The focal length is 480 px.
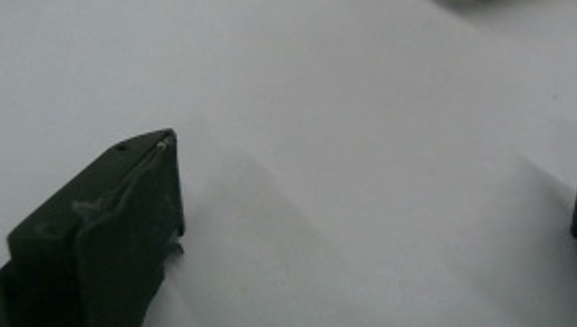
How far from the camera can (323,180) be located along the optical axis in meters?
0.108

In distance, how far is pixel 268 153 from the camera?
112mm

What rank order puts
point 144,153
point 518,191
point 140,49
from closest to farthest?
1. point 144,153
2. point 518,191
3. point 140,49

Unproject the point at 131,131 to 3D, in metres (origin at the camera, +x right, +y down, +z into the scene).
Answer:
(-0.037, -0.008, 0.118)

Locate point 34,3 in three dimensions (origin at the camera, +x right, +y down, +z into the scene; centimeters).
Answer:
(-7.0, -4.5, 13.8)

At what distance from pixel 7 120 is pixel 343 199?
0.275 ft

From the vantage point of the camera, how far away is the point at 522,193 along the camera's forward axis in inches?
4.02

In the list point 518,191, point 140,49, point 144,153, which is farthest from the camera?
point 140,49

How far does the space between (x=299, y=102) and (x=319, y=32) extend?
0.87 inches

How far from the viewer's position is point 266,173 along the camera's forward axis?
110mm

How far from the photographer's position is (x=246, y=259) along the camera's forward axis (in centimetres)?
10.3

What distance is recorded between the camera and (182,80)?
123mm

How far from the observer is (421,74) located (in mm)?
117

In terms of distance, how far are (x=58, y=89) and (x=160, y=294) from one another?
60mm

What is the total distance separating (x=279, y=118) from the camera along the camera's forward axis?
11.6cm

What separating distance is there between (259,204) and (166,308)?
2.8 centimetres

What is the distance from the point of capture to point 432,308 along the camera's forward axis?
9.5 centimetres

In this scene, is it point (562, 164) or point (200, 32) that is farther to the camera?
point (200, 32)

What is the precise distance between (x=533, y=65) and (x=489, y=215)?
0.141ft

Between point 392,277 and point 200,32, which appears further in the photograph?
point 200,32

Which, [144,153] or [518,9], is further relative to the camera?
[518,9]

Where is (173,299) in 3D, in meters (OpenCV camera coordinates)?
(-0.023, 0.027, 0.101)

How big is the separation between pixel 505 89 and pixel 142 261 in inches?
3.52
